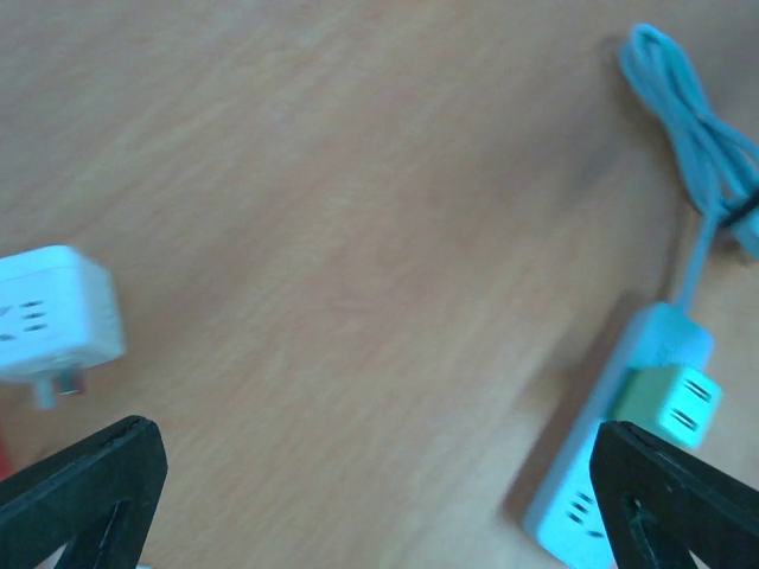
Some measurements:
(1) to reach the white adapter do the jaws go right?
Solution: no
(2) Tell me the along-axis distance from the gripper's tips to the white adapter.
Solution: about 125 mm
